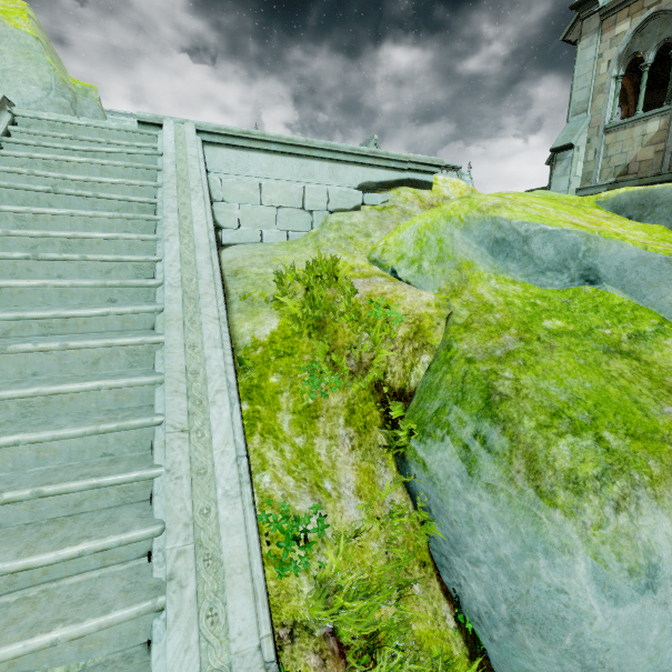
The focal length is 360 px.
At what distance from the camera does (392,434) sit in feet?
13.0

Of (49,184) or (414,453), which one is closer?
(414,453)

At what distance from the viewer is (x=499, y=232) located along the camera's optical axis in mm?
5485

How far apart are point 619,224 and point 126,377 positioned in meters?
8.02

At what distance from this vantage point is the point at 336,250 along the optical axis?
621cm

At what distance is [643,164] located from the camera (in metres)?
11.7

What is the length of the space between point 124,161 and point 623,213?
9314 mm

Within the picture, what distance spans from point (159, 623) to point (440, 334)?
3.83m

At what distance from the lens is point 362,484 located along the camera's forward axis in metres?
3.70

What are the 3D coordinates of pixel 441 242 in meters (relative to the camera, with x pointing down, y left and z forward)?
(-1.47, -1.66, 5.59)

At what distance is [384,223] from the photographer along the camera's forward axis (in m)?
6.92

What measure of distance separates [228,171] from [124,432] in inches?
210

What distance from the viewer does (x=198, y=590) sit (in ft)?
7.08

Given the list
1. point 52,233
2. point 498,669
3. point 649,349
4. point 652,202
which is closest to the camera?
point 498,669

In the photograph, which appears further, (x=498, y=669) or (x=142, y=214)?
(x=142, y=214)

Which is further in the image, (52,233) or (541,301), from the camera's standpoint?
(541,301)

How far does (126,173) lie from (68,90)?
32.7 feet

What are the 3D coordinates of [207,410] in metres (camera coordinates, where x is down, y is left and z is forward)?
(0.60, 1.05, 2.88)

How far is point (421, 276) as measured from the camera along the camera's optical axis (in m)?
5.35

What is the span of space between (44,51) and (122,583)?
15835 mm

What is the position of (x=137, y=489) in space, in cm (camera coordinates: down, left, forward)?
(111, 145, 259)

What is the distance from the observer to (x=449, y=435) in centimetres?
360

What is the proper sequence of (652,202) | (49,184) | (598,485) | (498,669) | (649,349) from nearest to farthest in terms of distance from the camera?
1. (598,485)
2. (498,669)
3. (649,349)
4. (49,184)
5. (652,202)
